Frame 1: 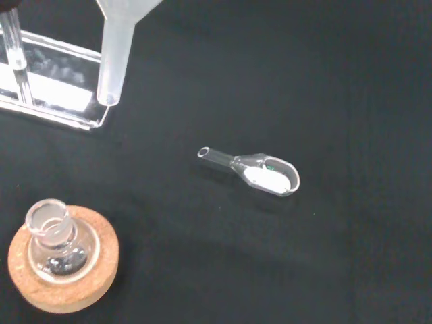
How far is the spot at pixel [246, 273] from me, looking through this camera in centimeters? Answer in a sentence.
It's about 43.3cm away.
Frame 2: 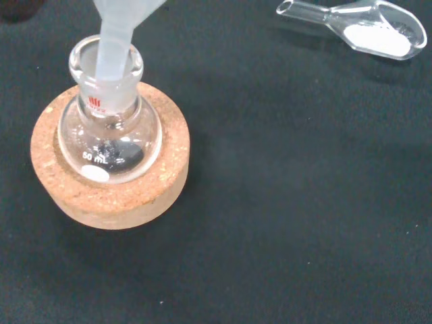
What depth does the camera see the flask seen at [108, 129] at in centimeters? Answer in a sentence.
That's 22.8cm.
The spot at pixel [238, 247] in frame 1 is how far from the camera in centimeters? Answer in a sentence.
The spot at pixel [238, 247] in frame 1 sits about 44.6cm away.
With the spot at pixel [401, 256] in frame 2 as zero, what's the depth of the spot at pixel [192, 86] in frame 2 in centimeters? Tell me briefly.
4.5cm farther.
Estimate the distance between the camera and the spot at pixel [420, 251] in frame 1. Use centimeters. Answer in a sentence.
It's about 49.4cm away.
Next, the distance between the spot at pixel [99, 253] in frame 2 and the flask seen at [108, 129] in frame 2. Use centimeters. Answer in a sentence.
The distance is about 8.1cm.
